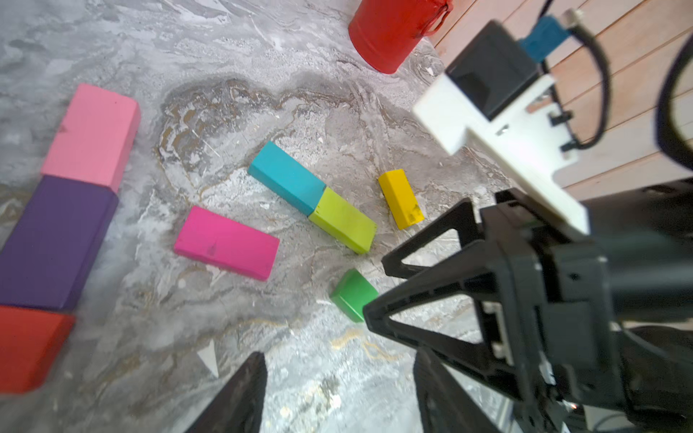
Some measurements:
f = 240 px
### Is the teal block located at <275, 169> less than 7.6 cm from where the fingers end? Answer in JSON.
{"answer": false}

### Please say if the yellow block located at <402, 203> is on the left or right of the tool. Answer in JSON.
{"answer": "right"}

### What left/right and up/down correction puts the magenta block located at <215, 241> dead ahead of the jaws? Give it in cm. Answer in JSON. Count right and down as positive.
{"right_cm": -8.0, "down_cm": -0.7}

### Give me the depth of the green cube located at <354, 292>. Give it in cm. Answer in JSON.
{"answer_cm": 19.3}

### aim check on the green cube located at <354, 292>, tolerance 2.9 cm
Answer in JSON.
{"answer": false}

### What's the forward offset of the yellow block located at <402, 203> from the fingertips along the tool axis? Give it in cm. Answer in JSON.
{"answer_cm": 17.5}

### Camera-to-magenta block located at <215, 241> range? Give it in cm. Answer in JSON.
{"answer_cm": 15.6}

